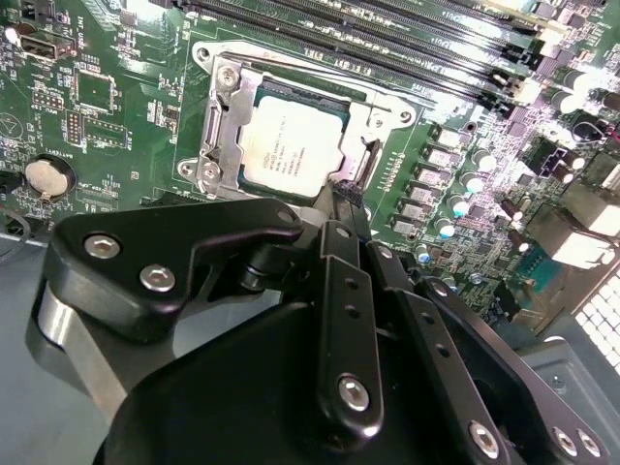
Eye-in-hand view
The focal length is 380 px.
Let me know the depth of the spot at (x=338, y=159). I need it in cm. No need to be exact. Don't use digits.

Eighteen centimetres

For this image, is the camera closer to the spot at (x=512, y=278) or not, when compared with the chip at (x=290, y=144)? (Y/N)

N

Identify the one closer to the camera: the spot at (x=260, y=130) or the spot at (x=53, y=344).

The spot at (x=53, y=344)

The spot at (x=459, y=335) closer than the spot at (x=242, y=391)? (Y/N)

N

Calculate the distance from the spot at (x=512, y=278) to the chip at (x=290, y=144). I need it in cm. No need to be exact. Don't use digits.

Sixteen centimetres

distance from the spot at (x=338, y=159) to the spot at (x=242, y=391) in cm? No need to be exact. Don't use digits.

Fourteen centimetres

Give me the range from the camera to the socket at (x=366, y=166). I need it in cm. No need to be exact. Don't use digits.

Nineteen centimetres

Distance of the spot at (x=131, y=147) from the lens in cm? No need to be exact. Don't use digits.

Nineteen centimetres

